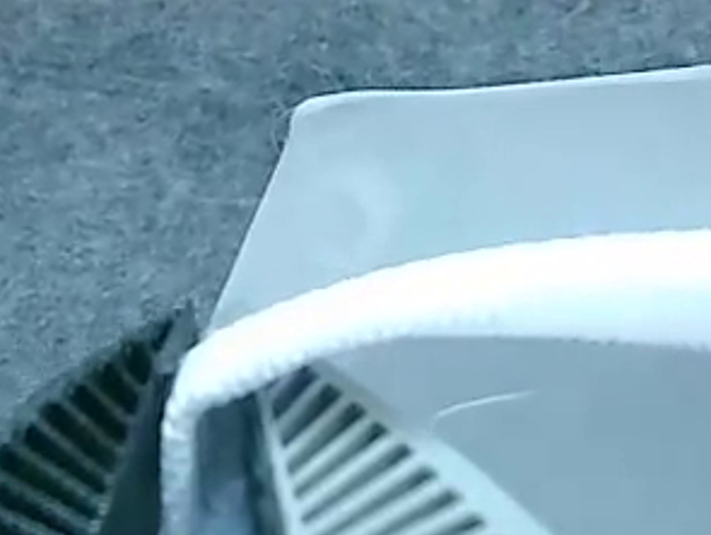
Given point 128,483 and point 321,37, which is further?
point 321,37

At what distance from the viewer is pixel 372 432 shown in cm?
10.6

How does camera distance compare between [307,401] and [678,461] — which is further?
[678,461]

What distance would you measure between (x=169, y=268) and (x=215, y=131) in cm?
3.9

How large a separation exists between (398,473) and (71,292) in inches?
7.78

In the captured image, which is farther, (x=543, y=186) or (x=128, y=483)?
(x=543, y=186)

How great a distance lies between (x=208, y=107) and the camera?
0.952ft

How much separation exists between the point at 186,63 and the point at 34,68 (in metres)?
0.043

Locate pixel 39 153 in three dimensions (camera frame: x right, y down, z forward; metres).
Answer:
(-0.085, -0.031, 0.288)

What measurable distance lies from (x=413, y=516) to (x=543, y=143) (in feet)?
0.633

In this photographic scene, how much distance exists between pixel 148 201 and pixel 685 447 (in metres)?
0.142

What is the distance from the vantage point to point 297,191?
0.284 metres

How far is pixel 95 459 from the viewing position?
0.337 feet

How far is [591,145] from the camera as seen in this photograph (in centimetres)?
27.5

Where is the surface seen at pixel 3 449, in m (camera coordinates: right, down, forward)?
(-0.033, 0.017, 0.101)

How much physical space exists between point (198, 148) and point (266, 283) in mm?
46

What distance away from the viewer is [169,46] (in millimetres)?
293

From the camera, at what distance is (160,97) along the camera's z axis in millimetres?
290

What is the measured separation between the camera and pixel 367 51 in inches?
11.57

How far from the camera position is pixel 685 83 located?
290 millimetres

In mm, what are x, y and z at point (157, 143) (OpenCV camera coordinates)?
(-53, -33, 288)
